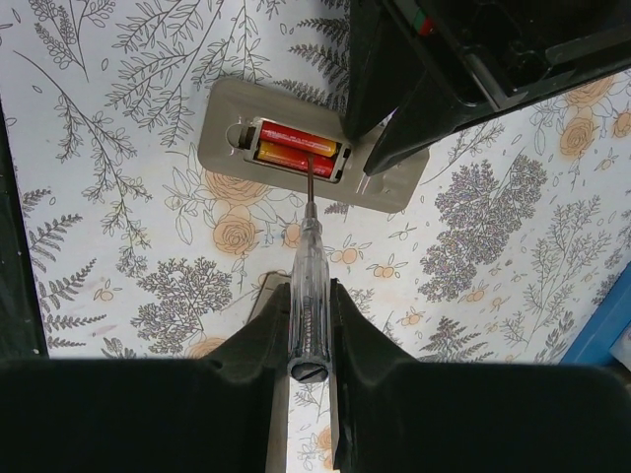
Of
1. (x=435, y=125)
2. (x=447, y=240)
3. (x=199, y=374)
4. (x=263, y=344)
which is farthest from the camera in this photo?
(x=447, y=240)

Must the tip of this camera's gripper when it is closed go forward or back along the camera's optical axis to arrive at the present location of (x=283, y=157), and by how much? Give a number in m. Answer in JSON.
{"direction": "forward", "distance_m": 0.057}

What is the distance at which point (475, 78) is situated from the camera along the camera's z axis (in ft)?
0.392

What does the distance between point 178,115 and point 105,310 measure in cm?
13.7

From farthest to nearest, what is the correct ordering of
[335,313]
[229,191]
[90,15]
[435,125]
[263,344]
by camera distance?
[229,191] → [90,15] → [435,125] → [335,313] → [263,344]

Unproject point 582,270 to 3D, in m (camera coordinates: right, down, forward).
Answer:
(0.242, 0.027, 0.348)

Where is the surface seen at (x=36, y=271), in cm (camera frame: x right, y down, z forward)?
(-16.4, 1.8, 22.5)

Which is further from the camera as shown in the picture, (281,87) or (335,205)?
(335,205)

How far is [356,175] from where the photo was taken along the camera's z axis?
0.728 feet

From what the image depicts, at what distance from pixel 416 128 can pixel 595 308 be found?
35.5cm

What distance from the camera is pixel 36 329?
9.68 inches

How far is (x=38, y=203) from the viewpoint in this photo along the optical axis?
0.679ft

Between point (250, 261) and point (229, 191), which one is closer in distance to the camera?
point (229, 191)

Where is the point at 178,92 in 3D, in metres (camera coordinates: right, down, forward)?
(-0.070, -0.076, 0.197)

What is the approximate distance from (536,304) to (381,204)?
0.711 feet

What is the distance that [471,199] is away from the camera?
0.277m

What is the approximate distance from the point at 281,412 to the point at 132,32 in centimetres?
18.4

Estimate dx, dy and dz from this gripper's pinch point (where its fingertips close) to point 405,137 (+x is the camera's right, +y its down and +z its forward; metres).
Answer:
(0.038, -0.061, 0.007)

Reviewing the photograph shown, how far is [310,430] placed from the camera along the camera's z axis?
365 millimetres

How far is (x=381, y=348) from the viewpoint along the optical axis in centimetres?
8.4

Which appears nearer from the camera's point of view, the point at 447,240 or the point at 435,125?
the point at 435,125

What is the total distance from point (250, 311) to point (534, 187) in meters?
0.229

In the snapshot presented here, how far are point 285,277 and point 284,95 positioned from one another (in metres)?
0.122

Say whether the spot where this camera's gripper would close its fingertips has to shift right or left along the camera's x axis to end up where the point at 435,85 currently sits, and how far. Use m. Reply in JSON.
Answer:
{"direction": "right", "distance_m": 0.041}

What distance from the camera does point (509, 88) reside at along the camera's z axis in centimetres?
11.1

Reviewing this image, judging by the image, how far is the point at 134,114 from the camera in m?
0.197

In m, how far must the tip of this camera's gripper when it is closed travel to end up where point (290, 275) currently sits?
0.123
